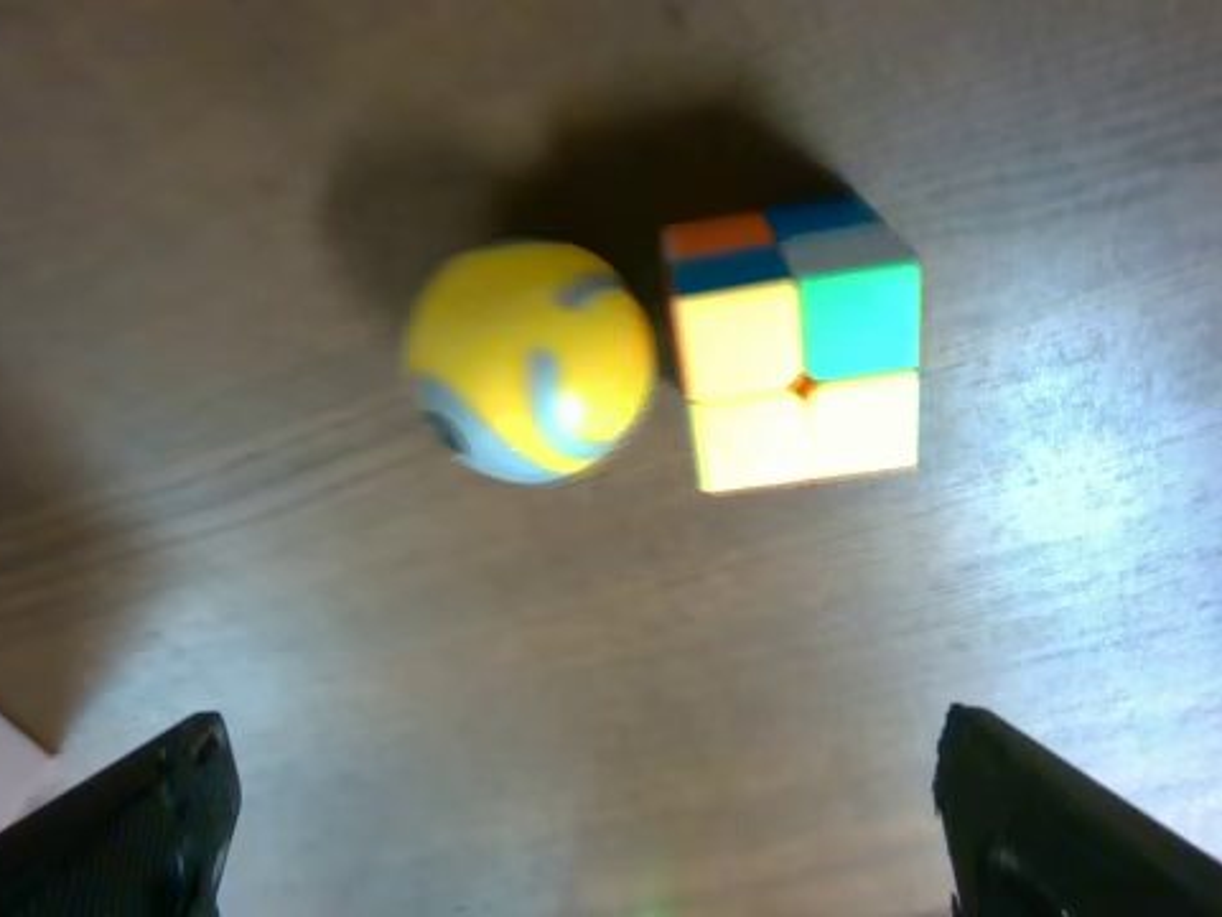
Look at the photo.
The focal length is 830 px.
To fit around the multicoloured puzzle cube at (795, 306), the fingers should spread 48 mm.
The estimated depth of the multicoloured puzzle cube at (795, 306) from the camera is 165 mm.
